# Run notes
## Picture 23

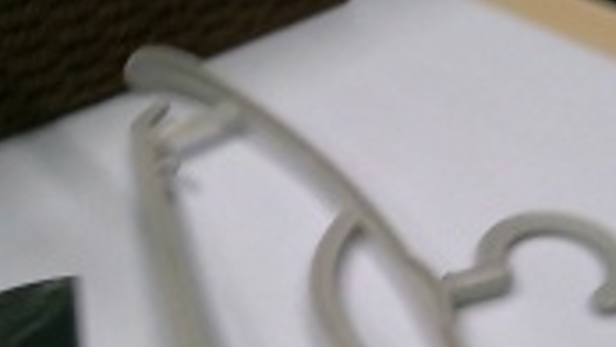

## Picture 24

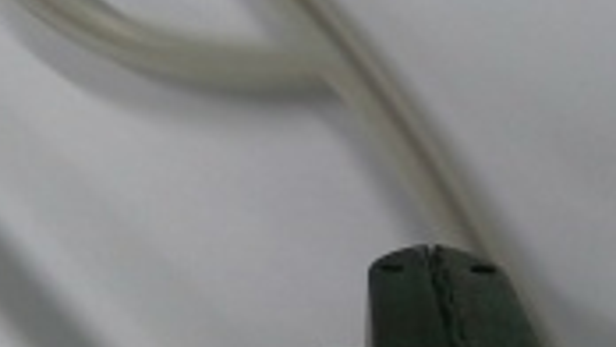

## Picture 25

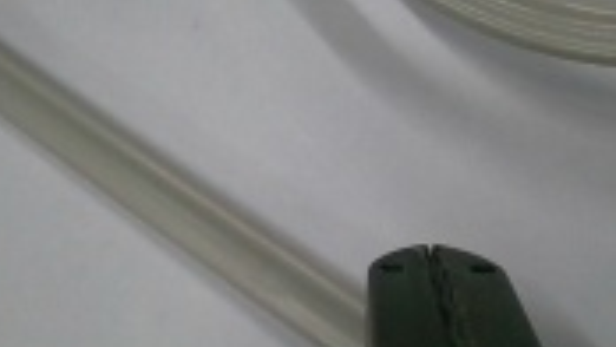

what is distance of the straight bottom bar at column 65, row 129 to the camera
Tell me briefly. 15 cm or so.
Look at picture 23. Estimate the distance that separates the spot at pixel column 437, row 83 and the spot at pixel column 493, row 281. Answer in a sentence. The distance is about 16 cm.
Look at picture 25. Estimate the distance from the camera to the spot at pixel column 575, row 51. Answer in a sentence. I'd say 13 cm.
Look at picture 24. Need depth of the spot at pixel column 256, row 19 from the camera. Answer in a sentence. It's about 19 cm away.
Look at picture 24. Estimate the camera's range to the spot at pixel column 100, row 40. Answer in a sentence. I'd estimate 19 cm.
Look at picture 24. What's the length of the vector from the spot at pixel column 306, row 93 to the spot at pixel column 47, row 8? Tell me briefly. Around 7 cm.
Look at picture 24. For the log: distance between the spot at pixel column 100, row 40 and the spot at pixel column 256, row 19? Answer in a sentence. I'd say 4 cm.
